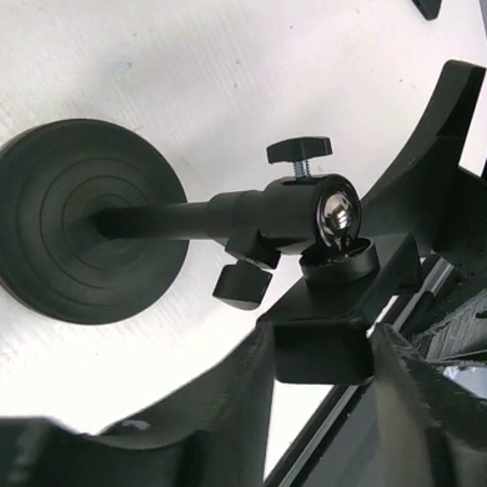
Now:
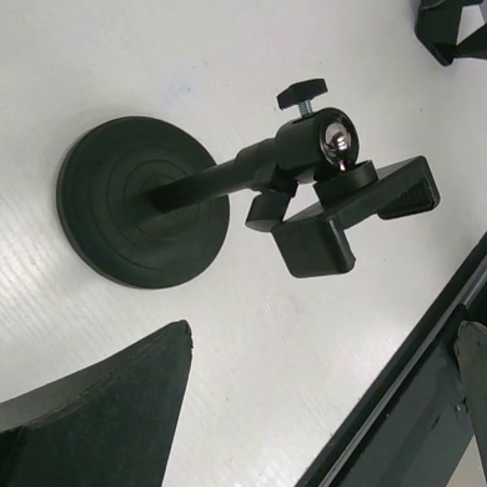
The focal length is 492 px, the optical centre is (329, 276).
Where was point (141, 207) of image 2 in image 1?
[83, 230]
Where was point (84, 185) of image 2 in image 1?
[8, 208]
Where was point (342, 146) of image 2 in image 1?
[343, 223]
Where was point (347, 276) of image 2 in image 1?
hidden
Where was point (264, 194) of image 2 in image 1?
[239, 263]
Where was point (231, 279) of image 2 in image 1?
[192, 296]
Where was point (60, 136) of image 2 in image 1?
out of view
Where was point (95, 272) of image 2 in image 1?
[29, 308]
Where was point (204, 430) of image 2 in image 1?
hidden
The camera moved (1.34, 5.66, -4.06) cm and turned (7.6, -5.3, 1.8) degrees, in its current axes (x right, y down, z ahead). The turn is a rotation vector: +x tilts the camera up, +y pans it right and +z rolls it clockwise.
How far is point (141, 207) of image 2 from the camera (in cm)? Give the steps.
Match in image 1: (83, 230)
Lens distortion: small
Without the rotation = (83, 230) rotated by (-7.6, 5.3, -1.8) degrees = (138, 303)
Disparity in y = 303 − 207 = 96 px
Pixels from centre = 303 − 276 = 27 px
Depth = (focal length × move down − pixels from centre × move ahead) / disparity = (492 × 5.66 − 27 × (-4.06)) / 96 = (2784.72 − (-109.62)) / 96 = 2894.34 / 96 = 30.1 cm
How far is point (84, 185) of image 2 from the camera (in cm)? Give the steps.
Match in image 1: (8, 208)
Lens distortion: small
Without the rotation = (8, 208) rotated by (-7.6, 5.3, -1.8) degrees = (71, 284)
Disparity in y = 284 − 185 = 99 px
Pixels from centre = 284 − 276 = 8 px
Depth = (focal length × move down − pixels from centre × move ahead) / disparity = (492 × 5.66 − 8 × (-4.06)) / 99 = (2784.72 − (-32.48)) / 99 = 2817.2 / 99 = 28.5 cm
